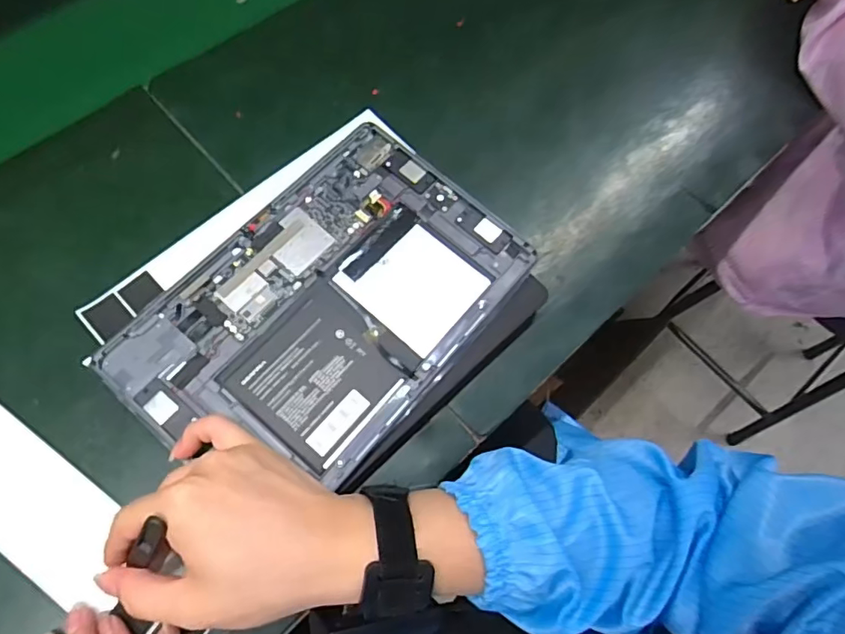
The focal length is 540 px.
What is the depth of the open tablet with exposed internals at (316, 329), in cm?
35.7
